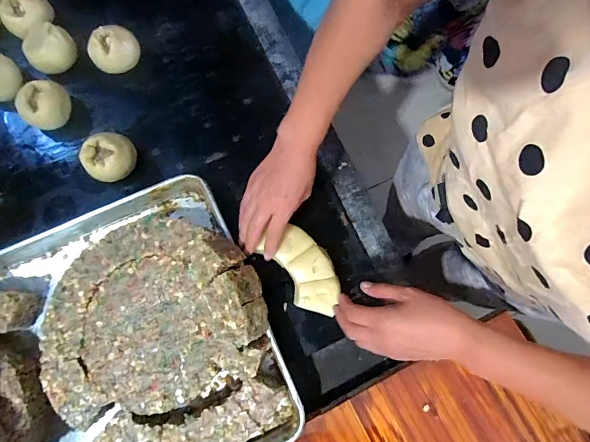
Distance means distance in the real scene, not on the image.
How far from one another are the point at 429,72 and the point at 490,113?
1.254m

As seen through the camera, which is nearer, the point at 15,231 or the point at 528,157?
the point at 528,157

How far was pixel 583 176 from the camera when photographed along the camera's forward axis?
230 mm

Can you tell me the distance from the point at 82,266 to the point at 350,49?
1.478 feet

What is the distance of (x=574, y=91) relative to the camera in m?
0.201

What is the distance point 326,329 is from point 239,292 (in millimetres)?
167

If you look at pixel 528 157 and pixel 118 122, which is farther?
pixel 118 122

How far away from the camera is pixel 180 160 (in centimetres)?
60.4

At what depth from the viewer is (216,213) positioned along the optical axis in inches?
21.23

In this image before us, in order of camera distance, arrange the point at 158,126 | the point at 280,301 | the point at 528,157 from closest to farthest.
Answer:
the point at 528,157
the point at 280,301
the point at 158,126

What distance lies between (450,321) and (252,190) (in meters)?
0.285

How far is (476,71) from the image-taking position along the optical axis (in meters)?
0.262

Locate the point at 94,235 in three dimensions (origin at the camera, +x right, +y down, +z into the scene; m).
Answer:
(-0.315, 0.023, 0.574)

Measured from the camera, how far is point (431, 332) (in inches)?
14.98

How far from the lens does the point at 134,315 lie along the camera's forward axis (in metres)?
0.504

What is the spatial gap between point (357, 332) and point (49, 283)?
18.51 inches

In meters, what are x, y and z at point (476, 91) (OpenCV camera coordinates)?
(0.131, -0.094, 0.268)

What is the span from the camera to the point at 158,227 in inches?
20.52

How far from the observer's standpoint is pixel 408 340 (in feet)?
1.289

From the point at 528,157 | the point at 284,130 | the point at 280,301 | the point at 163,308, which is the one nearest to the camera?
the point at 528,157

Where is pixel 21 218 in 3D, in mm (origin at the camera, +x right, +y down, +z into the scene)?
(-438, -3, 584)

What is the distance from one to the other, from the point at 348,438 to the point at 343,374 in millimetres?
90

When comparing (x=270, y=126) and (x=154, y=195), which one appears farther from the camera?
(x=270, y=126)
